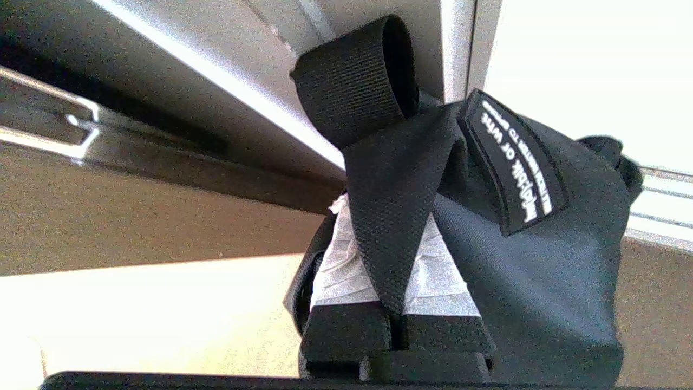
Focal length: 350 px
the surface at (x=643, y=147) z distance from camera (meters) ... 0.501
the surface at (x=642, y=249) distance from viewpoint (meters) ... 0.542
the surface at (x=668, y=199) → the surface at (x=631, y=297) length (meters) ... 0.162
camera depth of the surface at (x=24, y=194) (meters) ... 0.122
the surface at (x=643, y=147) → the surface at (x=677, y=281) length (meters) ... 0.215
camera-to-surface at (x=668, y=199) distance (meters) ... 0.486
the surface at (x=677, y=281) depth (from camera) (meters) ... 0.528
